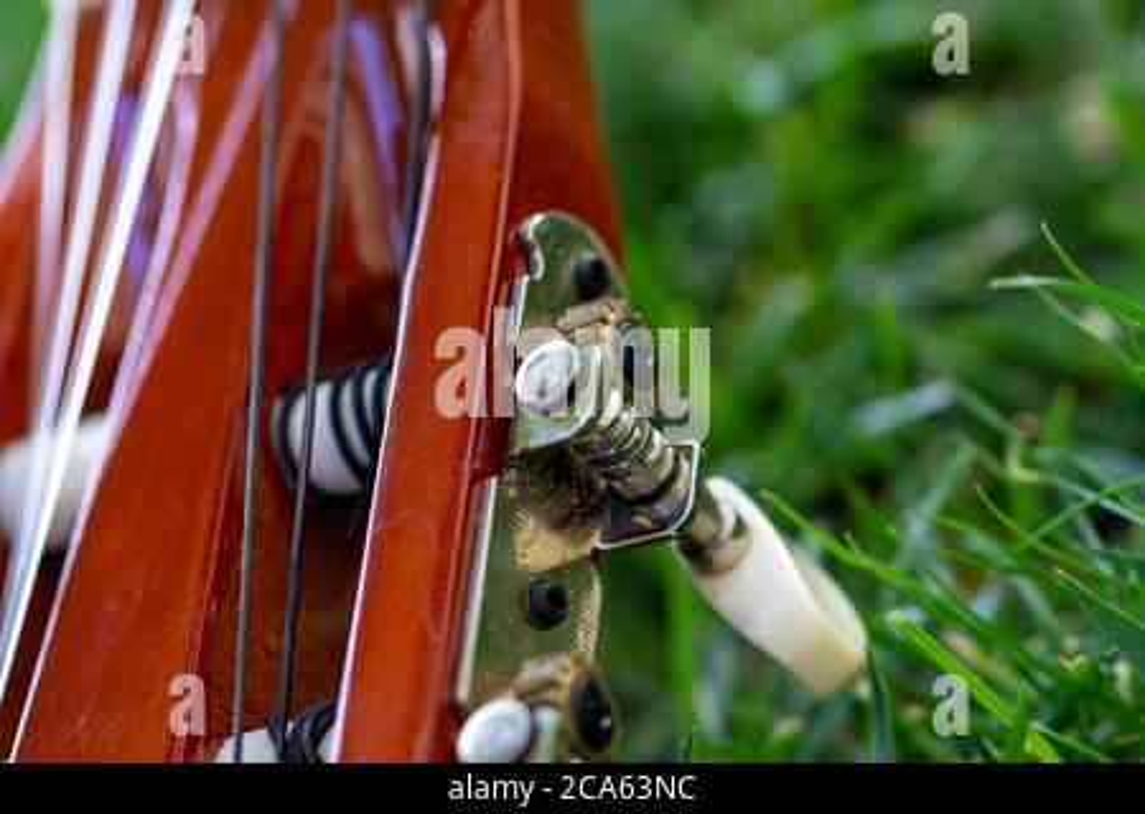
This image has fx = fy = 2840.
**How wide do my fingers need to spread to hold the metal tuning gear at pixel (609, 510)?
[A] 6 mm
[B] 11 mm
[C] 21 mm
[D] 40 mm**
C

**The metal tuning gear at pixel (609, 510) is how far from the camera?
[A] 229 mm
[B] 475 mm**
A

